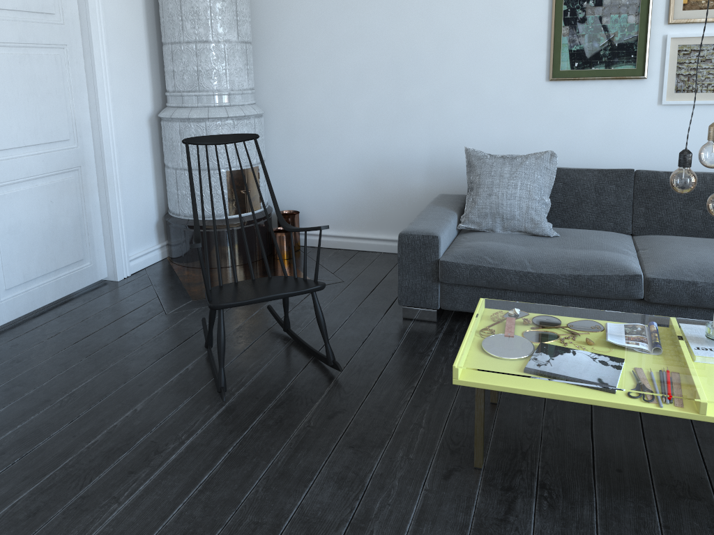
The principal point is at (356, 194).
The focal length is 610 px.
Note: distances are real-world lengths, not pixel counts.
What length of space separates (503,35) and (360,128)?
115cm

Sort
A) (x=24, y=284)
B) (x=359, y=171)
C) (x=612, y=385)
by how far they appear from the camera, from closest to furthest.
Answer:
(x=24, y=284)
(x=359, y=171)
(x=612, y=385)

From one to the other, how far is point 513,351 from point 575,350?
109 centimetres

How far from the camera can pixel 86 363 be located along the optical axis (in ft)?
9.37

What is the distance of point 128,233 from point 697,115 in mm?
3645

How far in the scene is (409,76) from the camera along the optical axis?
4166mm

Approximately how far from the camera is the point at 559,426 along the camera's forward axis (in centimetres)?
228

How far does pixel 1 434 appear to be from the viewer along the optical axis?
2.31m

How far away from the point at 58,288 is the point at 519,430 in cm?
273

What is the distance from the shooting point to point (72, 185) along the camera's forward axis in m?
3.67

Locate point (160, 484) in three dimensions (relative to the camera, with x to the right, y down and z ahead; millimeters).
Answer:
(-645, 951, 2011)

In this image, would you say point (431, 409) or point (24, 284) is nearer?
point (431, 409)

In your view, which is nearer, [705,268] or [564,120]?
[705,268]

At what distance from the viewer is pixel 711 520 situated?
5.91ft

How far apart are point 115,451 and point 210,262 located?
6.70 feet

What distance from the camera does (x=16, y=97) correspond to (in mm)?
3277

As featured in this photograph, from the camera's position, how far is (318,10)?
14.1 ft

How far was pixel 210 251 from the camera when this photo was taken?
13.7ft

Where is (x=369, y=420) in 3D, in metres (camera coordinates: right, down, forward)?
(0.05, 0.86, 2.35)

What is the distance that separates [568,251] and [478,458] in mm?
1409

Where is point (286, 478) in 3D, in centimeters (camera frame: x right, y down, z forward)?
(-23, 94, 202)

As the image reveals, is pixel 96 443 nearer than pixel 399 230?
Yes

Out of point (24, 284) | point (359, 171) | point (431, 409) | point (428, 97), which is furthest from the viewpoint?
point (359, 171)
